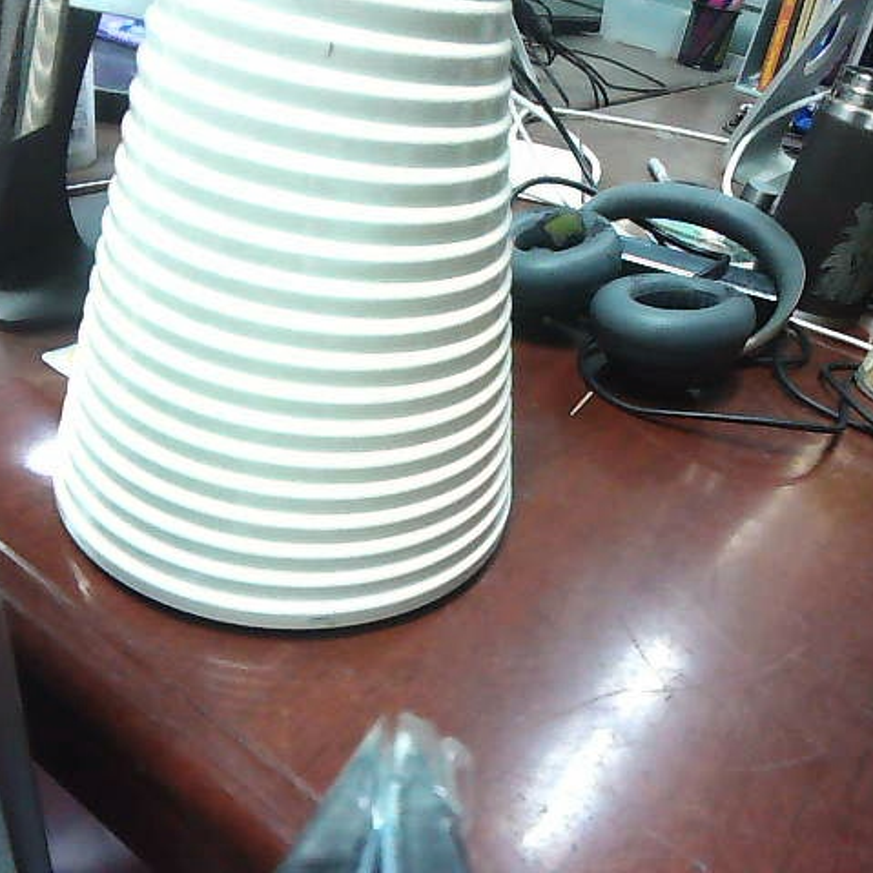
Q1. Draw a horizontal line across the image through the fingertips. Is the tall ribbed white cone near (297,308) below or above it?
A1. above

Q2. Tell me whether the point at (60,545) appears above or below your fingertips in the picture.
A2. above

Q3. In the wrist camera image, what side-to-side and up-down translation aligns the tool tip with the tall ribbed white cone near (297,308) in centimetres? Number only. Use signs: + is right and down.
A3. [-3.8, -2.4]

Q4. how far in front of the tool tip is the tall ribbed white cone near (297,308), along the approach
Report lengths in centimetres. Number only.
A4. 12.2

